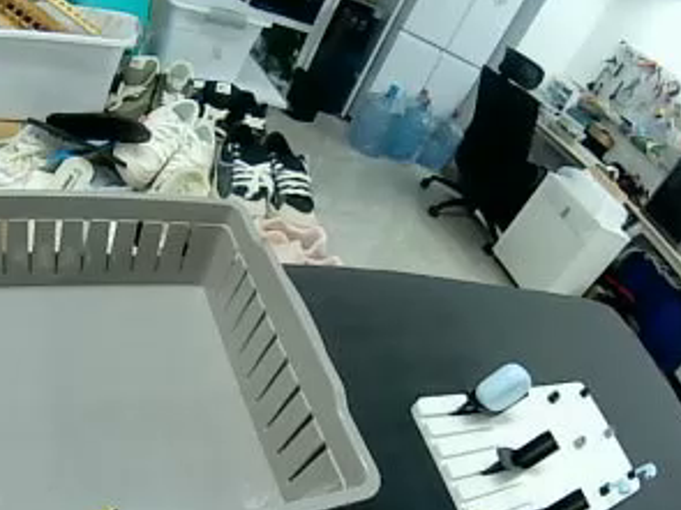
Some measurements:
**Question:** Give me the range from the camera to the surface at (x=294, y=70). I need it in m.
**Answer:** I'd estimate 3.204 m.

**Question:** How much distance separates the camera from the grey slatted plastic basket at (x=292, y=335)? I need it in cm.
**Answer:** Maybe 29.6 cm.

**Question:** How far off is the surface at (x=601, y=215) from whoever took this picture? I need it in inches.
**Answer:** About 87.3 in.

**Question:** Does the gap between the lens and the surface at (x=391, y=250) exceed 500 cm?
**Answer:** No.

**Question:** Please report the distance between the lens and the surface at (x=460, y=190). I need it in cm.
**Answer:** I'd estimate 302.8 cm.

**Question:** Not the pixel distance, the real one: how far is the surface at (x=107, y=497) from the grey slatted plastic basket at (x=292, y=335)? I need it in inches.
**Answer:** That's roughly 5.9 in.

